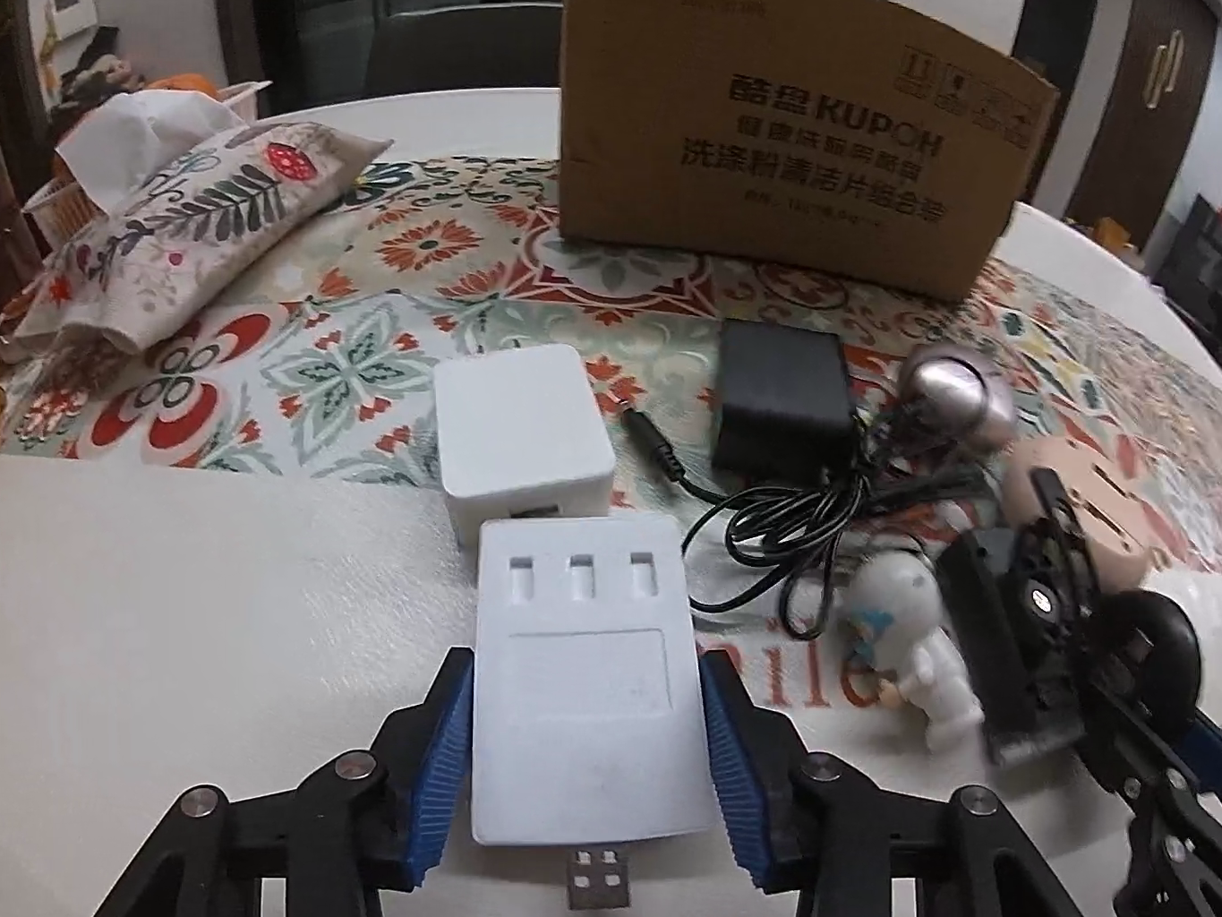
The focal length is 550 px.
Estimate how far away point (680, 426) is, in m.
0.173
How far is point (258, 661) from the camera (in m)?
0.123
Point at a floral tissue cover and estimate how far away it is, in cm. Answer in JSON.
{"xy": [158, 228], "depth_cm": 16.5}
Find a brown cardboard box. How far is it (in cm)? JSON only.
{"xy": [750, 107], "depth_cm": 16.9}
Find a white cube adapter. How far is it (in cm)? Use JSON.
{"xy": [526, 447], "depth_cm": 13.6}
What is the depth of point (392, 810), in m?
0.069
